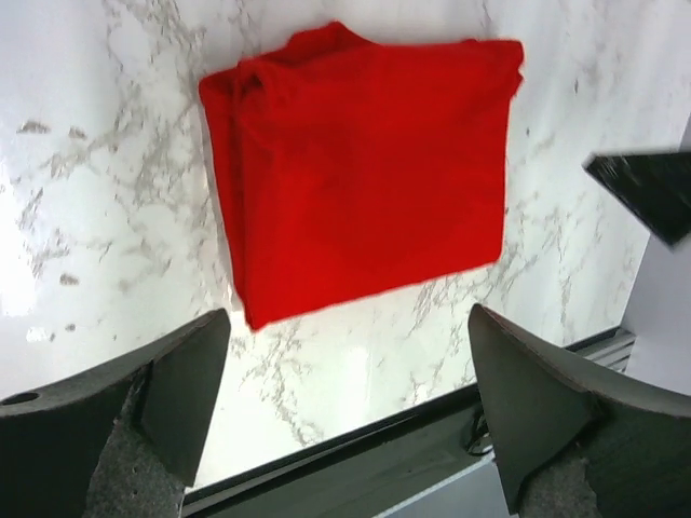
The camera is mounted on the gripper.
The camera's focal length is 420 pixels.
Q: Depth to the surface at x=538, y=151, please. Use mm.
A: 447 millimeters
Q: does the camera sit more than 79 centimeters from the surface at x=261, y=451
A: no
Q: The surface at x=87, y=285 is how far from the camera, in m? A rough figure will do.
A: 0.27 meters
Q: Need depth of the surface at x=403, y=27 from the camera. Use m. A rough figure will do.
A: 0.32 meters
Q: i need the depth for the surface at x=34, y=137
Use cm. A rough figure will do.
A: 23 centimeters
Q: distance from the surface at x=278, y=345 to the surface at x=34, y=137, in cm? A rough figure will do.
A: 22 centimeters
